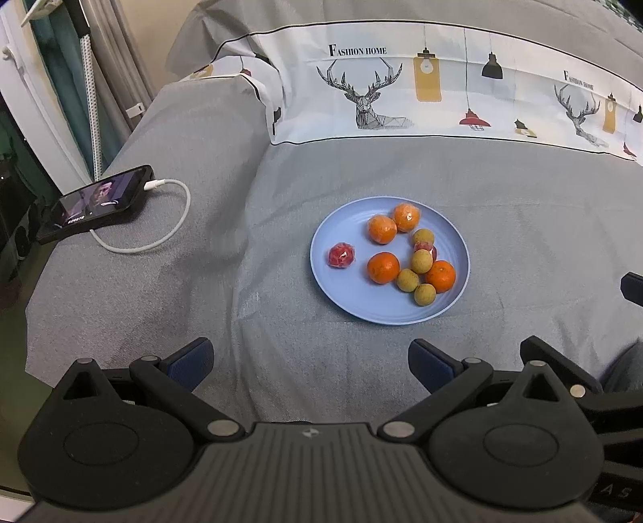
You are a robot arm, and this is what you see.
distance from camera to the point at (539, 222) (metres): 0.377
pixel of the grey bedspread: (161, 290)
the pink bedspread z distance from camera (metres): pink bedspread not visible
